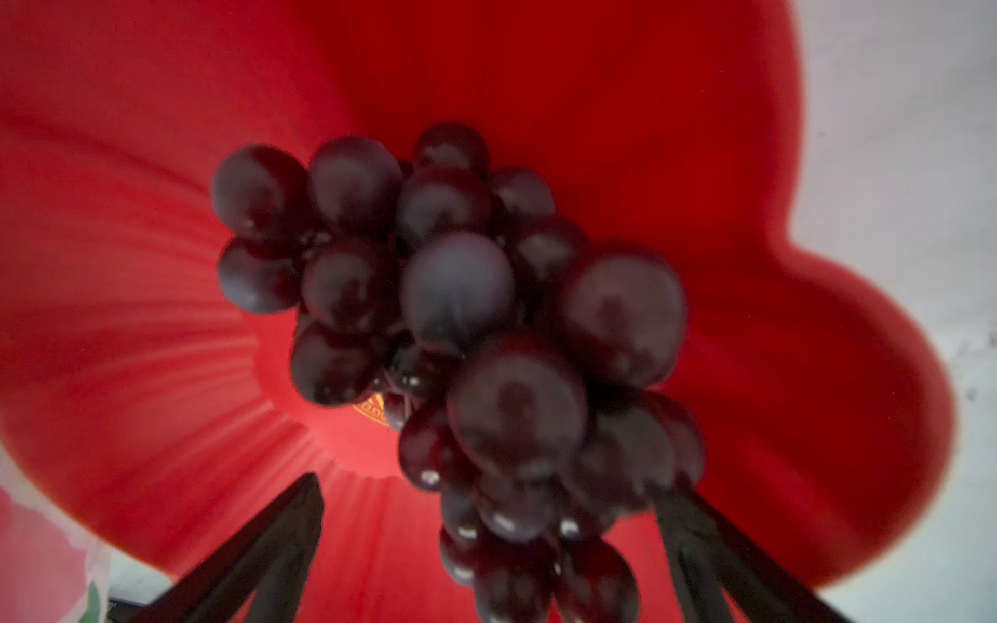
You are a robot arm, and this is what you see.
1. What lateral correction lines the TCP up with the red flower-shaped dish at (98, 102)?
left 3.6 inches
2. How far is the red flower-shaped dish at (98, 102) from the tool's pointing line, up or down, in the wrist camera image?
up 3.5 inches
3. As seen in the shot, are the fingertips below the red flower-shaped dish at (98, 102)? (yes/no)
yes
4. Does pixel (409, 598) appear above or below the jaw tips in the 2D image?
below
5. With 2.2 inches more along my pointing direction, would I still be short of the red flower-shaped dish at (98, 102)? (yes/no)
no
